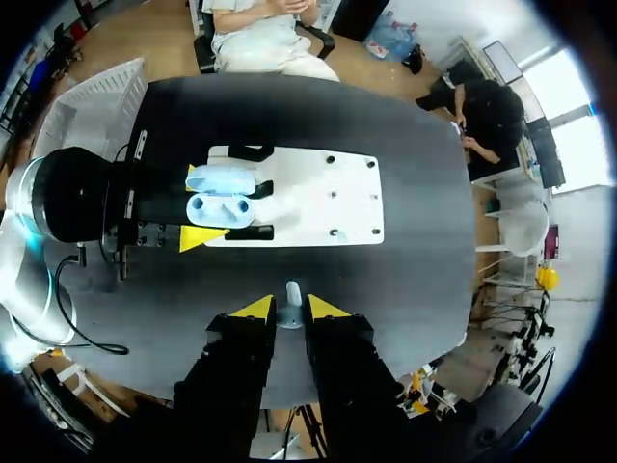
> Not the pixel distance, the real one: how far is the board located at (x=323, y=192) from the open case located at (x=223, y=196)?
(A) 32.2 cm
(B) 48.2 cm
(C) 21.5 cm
C
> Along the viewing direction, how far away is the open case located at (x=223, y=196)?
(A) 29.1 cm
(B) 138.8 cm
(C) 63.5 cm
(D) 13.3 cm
D
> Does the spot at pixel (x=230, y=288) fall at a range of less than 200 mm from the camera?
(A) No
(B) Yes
A
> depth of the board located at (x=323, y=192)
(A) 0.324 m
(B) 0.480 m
A
